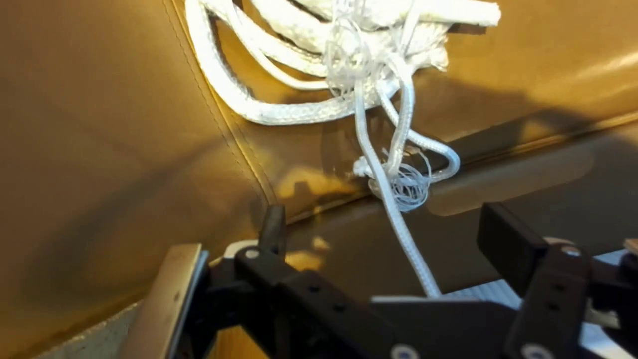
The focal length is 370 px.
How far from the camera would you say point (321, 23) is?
0.231m

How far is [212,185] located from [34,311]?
186 mm

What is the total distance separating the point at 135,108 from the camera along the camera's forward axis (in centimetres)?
24.9

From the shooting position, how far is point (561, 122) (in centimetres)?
23.5

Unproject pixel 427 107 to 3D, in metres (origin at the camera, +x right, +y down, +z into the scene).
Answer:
(0.073, -0.048, 0.246)

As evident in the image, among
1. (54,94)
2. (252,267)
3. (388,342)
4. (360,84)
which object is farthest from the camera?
(54,94)

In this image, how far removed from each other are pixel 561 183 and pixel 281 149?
184 mm

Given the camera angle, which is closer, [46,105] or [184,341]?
[184,341]

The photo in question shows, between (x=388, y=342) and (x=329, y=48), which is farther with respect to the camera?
(x=329, y=48)

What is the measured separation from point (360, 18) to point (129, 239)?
225 millimetres

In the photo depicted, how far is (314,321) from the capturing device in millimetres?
87

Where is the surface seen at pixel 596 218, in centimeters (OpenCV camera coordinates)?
(18.2, 2.5, 23.9)

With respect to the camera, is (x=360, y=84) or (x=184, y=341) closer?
(x=184, y=341)

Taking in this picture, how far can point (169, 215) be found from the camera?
0.265 meters

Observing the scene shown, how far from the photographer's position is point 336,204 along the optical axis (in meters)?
0.257

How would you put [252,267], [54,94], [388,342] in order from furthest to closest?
[54,94], [252,267], [388,342]

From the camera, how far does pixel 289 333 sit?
98 millimetres

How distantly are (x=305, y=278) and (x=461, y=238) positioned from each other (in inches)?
7.32

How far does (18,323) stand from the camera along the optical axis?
293 millimetres

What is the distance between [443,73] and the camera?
0.788ft

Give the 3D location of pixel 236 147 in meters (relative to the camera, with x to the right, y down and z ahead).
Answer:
(-0.055, -0.022, 0.245)

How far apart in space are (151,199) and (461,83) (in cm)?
22.9

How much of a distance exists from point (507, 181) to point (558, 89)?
2.57 inches
